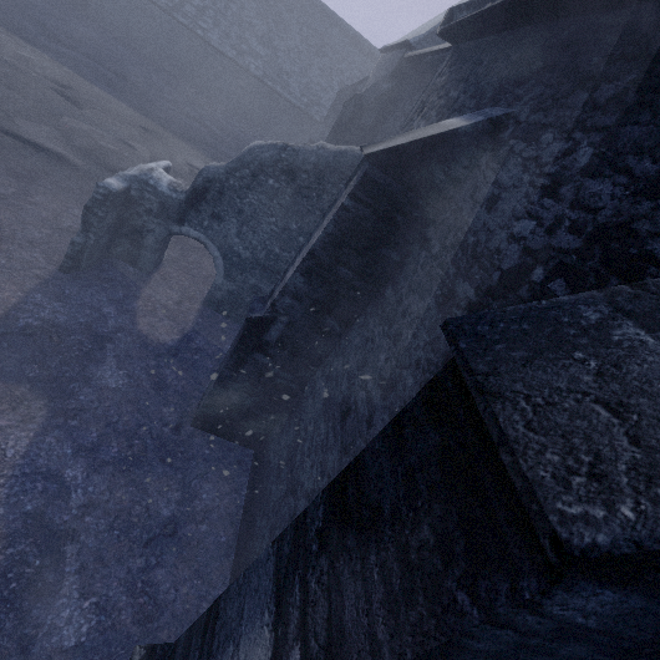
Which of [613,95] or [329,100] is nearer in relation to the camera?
[613,95]

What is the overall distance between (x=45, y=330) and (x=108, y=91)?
15.0 m

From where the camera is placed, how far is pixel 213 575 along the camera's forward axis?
15.9 ft

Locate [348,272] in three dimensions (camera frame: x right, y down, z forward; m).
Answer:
(0.23, -0.72, 5.01)

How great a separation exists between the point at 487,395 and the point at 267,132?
3162 cm

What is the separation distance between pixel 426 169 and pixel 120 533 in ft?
17.8

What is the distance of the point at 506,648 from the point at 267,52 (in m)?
33.2

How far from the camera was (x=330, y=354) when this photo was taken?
556 cm

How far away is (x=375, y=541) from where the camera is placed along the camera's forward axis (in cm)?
108

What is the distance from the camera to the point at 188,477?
18.7 ft

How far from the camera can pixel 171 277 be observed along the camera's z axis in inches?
364

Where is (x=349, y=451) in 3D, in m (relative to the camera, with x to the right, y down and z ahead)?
(0.19, 1.17, 3.77)

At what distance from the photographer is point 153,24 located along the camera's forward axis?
25666mm

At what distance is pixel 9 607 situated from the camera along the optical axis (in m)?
3.71

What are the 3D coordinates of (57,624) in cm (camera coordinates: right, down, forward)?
(-260, 283, 379)

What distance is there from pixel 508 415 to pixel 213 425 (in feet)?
20.3

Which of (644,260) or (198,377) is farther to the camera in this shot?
(198,377)

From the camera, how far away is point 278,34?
2814cm

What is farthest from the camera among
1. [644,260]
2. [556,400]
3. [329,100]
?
[329,100]

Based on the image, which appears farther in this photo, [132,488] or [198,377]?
[198,377]

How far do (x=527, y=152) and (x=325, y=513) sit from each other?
3.50 metres

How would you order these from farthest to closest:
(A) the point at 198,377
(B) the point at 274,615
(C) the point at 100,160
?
(C) the point at 100,160 > (A) the point at 198,377 > (B) the point at 274,615

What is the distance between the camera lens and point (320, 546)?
1.31m
